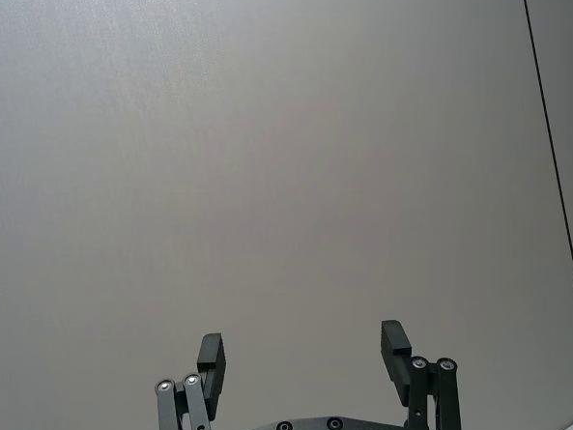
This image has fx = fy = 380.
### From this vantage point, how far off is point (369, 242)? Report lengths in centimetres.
Somewhere near 39.9cm.

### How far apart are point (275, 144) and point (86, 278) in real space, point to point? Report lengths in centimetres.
Somewhere around 20.2cm.

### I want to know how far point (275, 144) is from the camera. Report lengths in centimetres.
It's roughly 36.6cm from the lens.

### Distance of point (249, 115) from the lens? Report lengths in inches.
The camera is 14.1in from point (249, 115).

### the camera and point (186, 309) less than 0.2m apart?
No

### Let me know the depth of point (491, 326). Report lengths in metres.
0.459m or so.

